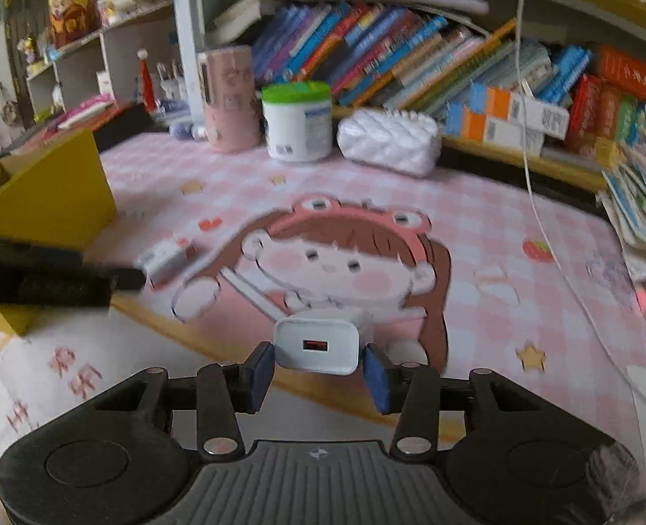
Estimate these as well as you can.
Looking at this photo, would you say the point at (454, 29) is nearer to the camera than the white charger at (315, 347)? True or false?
false
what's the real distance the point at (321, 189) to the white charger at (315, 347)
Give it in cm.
approx. 25.8 cm
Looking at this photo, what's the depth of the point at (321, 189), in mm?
approx. 364 mm
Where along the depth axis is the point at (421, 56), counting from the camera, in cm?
approx. 40.9 cm
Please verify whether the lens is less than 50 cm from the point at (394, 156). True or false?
true
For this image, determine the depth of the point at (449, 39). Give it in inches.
approx. 14.8 in
